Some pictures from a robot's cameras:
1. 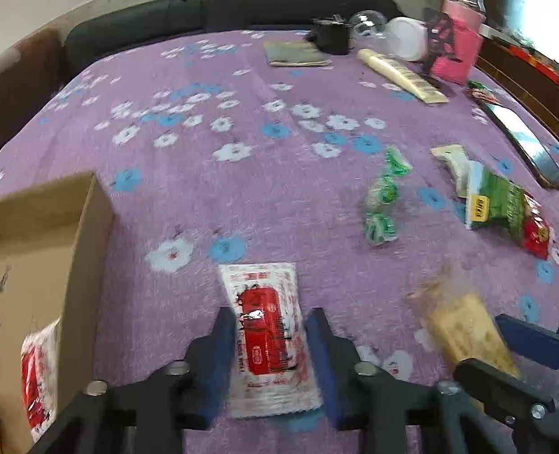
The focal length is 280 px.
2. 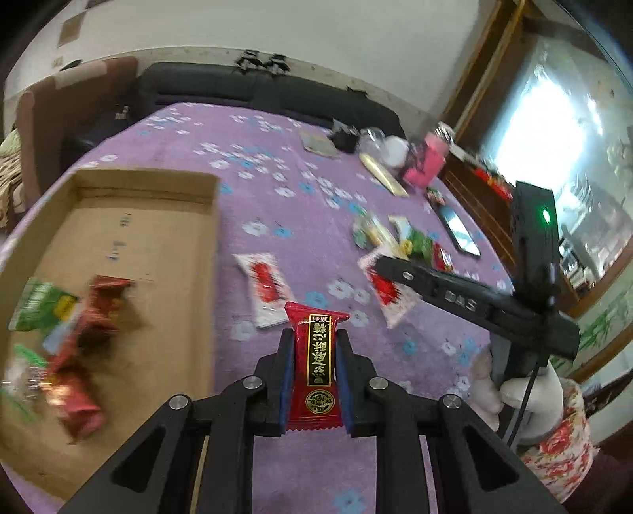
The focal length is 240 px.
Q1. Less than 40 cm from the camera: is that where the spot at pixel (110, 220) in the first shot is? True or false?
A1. True.

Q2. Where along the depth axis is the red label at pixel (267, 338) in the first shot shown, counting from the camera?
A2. Around 11.0 cm.

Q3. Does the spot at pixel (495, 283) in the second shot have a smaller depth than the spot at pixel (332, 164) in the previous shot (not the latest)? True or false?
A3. False.

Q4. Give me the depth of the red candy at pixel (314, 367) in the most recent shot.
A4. Around 10.3 cm.

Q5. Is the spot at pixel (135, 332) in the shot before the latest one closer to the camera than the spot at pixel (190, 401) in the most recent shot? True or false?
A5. False.

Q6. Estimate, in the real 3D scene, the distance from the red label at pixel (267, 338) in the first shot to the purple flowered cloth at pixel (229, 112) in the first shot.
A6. Around 20.4 cm.

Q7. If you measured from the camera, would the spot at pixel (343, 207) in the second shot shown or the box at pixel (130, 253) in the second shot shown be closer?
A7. The box at pixel (130, 253) in the second shot shown.

